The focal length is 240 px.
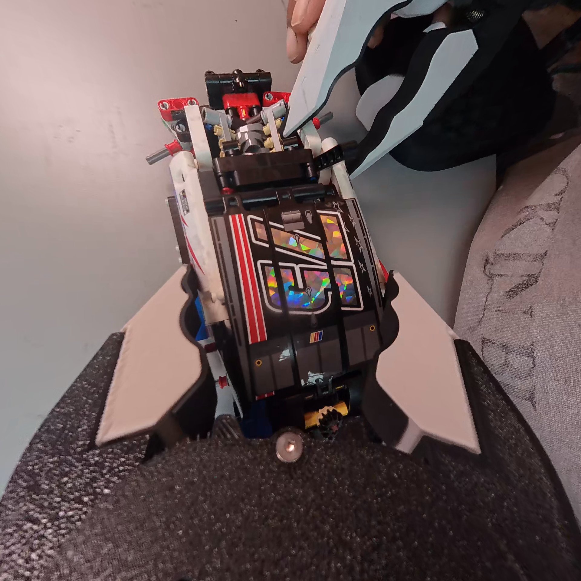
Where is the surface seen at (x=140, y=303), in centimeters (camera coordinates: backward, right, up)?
(-15.7, -9.7, -0.8)

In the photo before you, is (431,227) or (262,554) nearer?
(262,554)

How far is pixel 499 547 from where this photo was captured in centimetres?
3.9

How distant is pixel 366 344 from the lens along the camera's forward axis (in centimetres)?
11.6

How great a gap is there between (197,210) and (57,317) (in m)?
0.112

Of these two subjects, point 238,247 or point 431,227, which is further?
point 431,227

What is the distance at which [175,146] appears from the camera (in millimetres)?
154

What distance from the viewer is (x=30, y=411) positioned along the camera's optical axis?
0.140m

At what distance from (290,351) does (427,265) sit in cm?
15.4

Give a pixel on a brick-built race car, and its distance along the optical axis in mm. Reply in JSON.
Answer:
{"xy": [295, 283], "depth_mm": 107}

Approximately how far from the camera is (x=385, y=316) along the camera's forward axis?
0.333 ft

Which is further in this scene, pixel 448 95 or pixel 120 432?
pixel 448 95

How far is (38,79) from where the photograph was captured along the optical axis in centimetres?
15.6

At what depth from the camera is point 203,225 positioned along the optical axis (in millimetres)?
122

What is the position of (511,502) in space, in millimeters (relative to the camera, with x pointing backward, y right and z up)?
(-47, 43, -41)

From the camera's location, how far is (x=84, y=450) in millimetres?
55

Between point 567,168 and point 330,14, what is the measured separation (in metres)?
0.186

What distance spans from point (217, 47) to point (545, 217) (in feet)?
0.866

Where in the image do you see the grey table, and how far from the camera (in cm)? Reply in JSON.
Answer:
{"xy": [78, 157], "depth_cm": 15.7}
